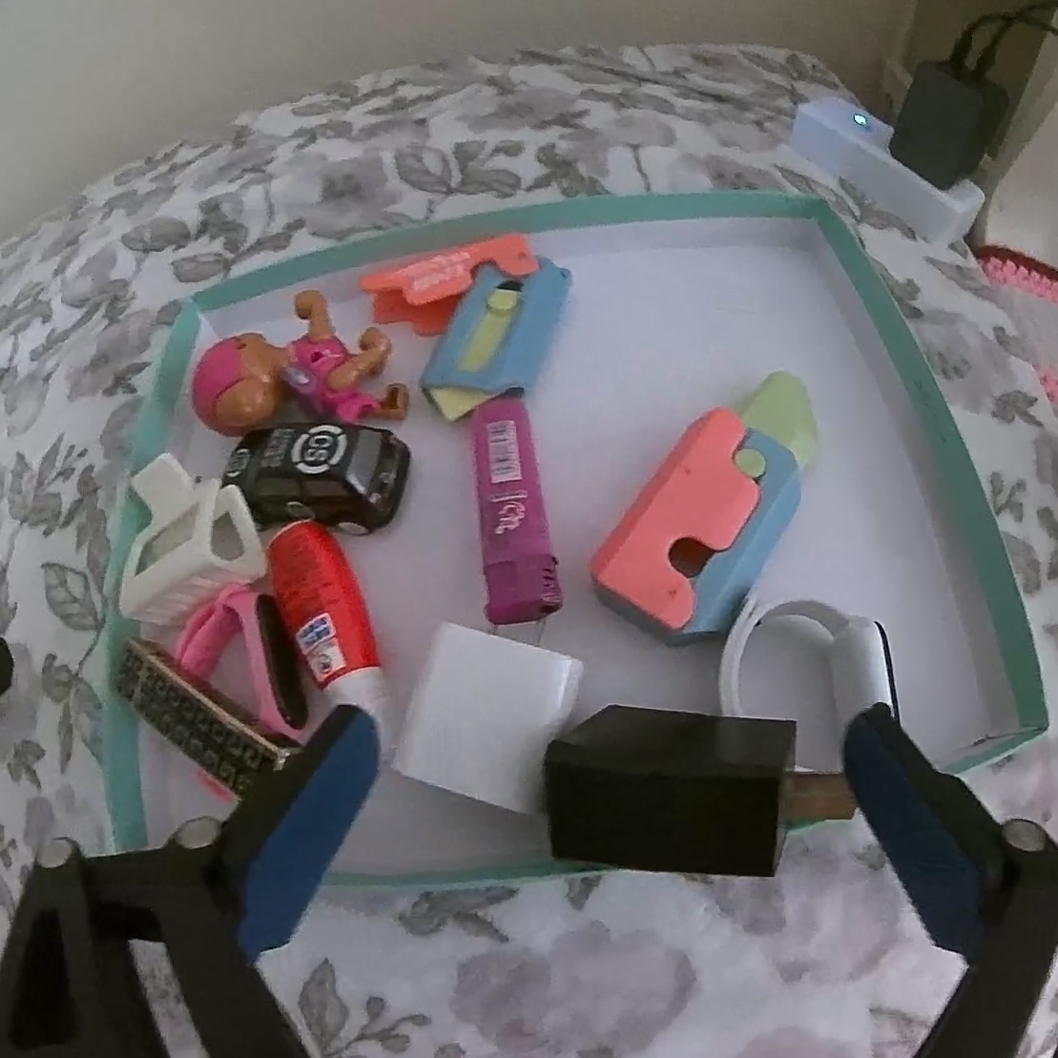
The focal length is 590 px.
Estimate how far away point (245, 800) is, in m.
0.071
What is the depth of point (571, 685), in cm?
14.5
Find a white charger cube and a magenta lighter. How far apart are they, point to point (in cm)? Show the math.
White charger cube: at (487, 711), depth ≈ 14.0 cm
Magenta lighter: at (512, 517), depth ≈ 16.3 cm
Offset across the image ≈ 4.9 cm
Depth offset = 16.3 - 14.0 = 2.3 cm
Straight-line distance = √(offset across the image² + depth offset²) = √(4.9² + 2.3²) = 5.4 cm
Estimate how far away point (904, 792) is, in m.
0.080
